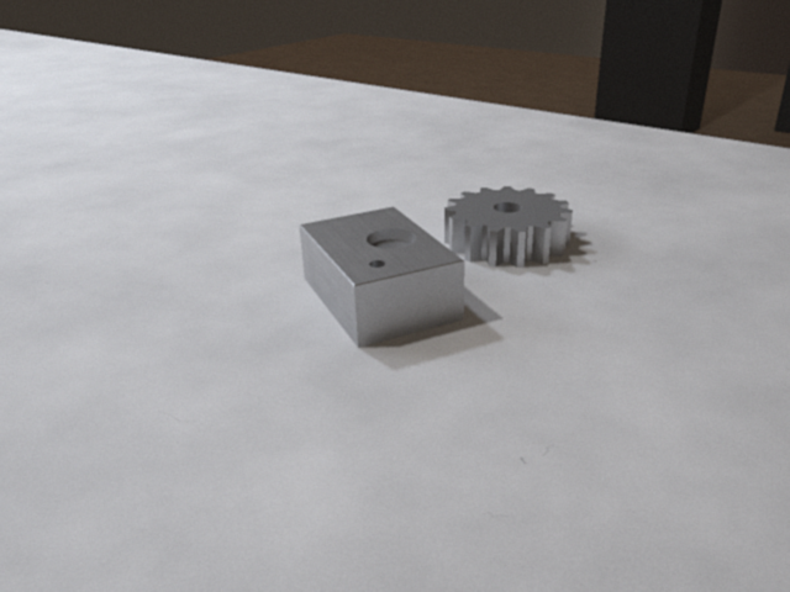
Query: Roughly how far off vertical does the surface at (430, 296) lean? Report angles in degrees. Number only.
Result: 0
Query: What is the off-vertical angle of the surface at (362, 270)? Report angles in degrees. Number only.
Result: 90
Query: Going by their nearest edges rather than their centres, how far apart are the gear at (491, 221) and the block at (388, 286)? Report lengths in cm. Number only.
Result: 2.6
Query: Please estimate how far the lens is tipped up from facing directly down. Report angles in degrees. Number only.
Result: 62
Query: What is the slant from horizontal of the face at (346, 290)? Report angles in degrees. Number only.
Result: 90
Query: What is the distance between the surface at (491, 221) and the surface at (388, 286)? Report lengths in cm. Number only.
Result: 8.6
